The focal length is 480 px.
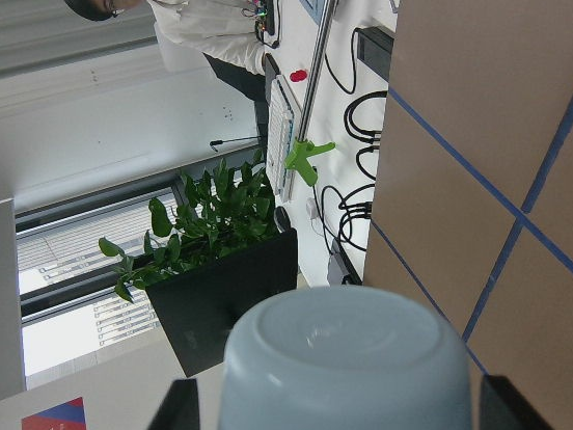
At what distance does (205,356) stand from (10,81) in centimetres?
282.7

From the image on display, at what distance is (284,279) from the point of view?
1.104 m

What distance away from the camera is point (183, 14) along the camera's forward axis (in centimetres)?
145.5

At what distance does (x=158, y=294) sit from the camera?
0.921 m

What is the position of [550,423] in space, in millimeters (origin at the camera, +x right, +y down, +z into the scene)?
(280, 221, 502)

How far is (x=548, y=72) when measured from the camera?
36.6cm

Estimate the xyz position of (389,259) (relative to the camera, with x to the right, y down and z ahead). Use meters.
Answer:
(0.162, 0.069, 0.751)

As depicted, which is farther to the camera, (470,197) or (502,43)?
(470,197)

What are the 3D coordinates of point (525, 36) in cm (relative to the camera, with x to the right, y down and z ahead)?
(18.9, -14.1, 37.6)

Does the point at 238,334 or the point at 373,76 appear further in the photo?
the point at 373,76

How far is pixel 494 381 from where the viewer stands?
0.137 m

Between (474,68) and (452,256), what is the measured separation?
0.767 feet

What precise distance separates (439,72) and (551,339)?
0.286 meters

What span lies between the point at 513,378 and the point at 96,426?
92.79 inches

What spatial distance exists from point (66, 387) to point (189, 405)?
278.3cm

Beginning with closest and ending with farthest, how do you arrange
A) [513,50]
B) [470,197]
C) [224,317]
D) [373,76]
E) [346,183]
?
[513,50]
[470,197]
[373,76]
[346,183]
[224,317]

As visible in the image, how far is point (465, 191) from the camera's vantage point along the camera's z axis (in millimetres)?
512

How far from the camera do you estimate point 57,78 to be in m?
3.280

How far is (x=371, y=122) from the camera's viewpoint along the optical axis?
809 millimetres

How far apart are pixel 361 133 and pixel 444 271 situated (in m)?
0.250

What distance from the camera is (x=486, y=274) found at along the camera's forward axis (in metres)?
0.526

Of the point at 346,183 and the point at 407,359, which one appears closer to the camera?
the point at 407,359

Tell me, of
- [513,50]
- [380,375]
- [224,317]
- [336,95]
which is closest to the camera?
[380,375]
